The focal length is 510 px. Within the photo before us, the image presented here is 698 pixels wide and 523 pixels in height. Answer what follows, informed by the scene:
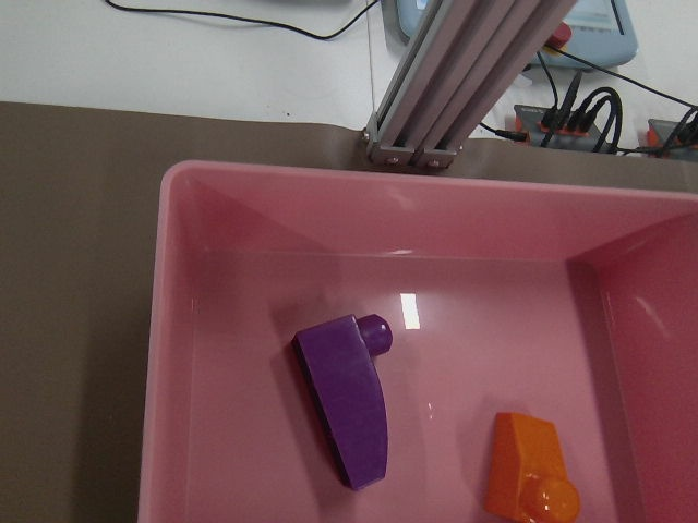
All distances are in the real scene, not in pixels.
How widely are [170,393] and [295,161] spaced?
195 mm

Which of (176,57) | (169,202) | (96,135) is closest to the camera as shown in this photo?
(169,202)

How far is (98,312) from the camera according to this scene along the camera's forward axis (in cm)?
31.1

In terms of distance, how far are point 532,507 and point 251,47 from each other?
485mm

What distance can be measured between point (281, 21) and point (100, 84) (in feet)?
0.656

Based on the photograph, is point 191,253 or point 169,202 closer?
point 169,202

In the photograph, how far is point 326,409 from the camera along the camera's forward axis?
292 millimetres

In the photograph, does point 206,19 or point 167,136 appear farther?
point 206,19

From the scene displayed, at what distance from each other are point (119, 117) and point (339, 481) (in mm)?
287

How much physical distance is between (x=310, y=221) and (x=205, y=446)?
14.7cm

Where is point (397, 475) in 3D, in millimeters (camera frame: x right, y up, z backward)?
(30, -133, -319)

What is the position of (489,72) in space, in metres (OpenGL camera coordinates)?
(0.083, 0.115, -0.303)

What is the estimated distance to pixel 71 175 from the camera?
13.17 inches

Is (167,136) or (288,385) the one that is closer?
(288,385)

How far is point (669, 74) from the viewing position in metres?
0.653

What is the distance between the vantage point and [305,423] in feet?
1.039

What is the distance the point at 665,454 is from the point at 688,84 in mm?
535

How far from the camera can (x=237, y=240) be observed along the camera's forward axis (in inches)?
12.92

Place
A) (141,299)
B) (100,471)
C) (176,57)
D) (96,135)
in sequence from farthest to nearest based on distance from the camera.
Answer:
(176,57), (96,135), (141,299), (100,471)

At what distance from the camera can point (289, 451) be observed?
0.309 m

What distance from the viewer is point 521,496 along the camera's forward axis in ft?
0.977

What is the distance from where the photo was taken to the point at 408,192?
28.3 cm

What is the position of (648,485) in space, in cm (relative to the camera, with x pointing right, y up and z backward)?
(20.5, -15.2, -34.7)
